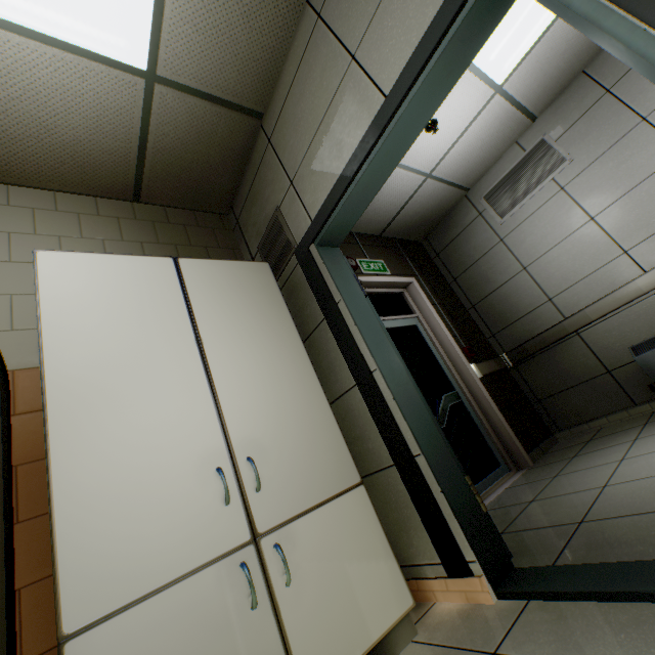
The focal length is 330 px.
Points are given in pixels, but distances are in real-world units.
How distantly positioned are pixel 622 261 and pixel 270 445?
4.01 meters

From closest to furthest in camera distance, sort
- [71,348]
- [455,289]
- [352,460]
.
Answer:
[71,348] < [352,460] < [455,289]

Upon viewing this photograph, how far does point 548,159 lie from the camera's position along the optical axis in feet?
12.5

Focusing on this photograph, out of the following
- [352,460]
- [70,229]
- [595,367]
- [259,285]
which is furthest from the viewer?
[595,367]

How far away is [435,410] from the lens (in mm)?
3428

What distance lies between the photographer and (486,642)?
3.91 feet

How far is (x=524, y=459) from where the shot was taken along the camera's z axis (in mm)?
3439

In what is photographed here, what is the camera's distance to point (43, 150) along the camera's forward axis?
2180 millimetres

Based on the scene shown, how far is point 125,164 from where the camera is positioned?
246cm

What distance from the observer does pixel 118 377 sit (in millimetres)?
1369

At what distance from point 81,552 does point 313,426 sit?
3.25 feet

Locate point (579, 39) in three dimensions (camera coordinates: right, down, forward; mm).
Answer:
(2427, -2771, 3150)

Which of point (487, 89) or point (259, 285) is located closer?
point (259, 285)

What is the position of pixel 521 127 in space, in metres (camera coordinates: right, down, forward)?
(2.30, -2.37, 3.88)

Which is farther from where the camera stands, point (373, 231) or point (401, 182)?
point (373, 231)

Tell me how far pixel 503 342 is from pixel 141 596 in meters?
4.50

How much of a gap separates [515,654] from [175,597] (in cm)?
113

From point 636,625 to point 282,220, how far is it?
2.57m

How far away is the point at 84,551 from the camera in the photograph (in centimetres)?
104

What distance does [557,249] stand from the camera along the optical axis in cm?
383

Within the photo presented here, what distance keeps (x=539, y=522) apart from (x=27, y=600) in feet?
8.46

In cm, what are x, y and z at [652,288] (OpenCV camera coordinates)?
(318, -39, 321)

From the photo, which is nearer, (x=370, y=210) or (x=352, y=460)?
(x=352, y=460)
